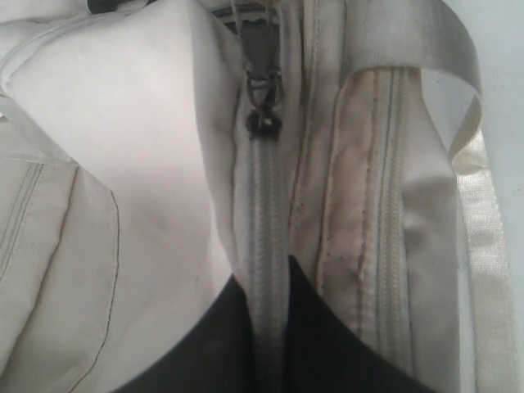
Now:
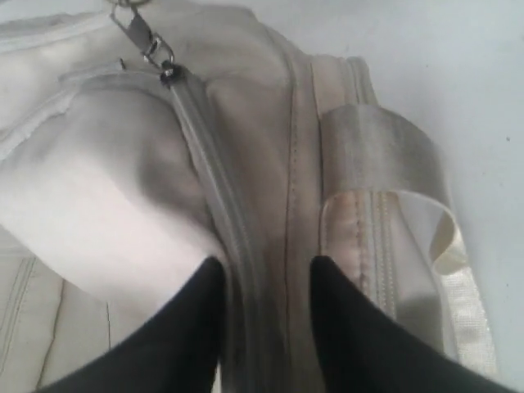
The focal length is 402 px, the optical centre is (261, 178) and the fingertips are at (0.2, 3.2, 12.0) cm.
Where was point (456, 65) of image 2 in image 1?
out of view
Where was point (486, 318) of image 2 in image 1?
[502, 222]
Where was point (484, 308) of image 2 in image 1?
[500, 212]
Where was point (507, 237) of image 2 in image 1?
out of view
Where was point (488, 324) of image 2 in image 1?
[503, 228]
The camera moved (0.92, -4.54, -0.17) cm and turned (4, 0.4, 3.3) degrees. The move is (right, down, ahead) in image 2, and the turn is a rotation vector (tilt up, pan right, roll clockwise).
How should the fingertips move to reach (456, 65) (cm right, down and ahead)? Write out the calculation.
In image 1: out of view, so can't triangulate
Depth ≈ 28.6 cm
Right of the camera ≈ 13.7 cm
Down from the camera ≈ -7.9 cm
From the fingertips = (right, down, depth) − fingertips = (13.7, -7.9, 28.6) − (0.2, 3.2, 12.0) = (13.5, -11.1, 16.6) cm
If I closed now, would that point be between the fingertips? no
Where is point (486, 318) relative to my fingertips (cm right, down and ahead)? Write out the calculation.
In image 1: (502, 222)
Lens distortion: small
Without the rotation = (502, 222) rotated by (-4, -0.4, -3.3) degrees = (503, 236)
Shift in y = 236 − 318 = -82 px
Pixels from centre = 236 − 178 = 58 px
Depth = (focal length × move down − pixels from centre × move ahead) ÷ shift = (402 × (-4.54) − 58 × (-0.17)) ÷ (-82) = (-1825.08 − (-9.86)) ÷ (-82) = -1815.22 ÷ (-82) = 22.1 cm
Right of the camera = (x − centre x) × depth ÷ focal length = (486 − 261) × 22.1 ÷ 402 = 12.4 cm
Down from the camera = (y − centre y) × depth ÷ focal length = (318 − 178) × 22.1 ÷ 402 = 7.7 cm
From the fingertips = (right, down, depth) − fingertips = (12.4, 7.7, 22.1) − (0.2, 3.2, 12.0) = (12.2, 4.5, 10.1) cm
If I closed now, would that point be between the fingertips? no
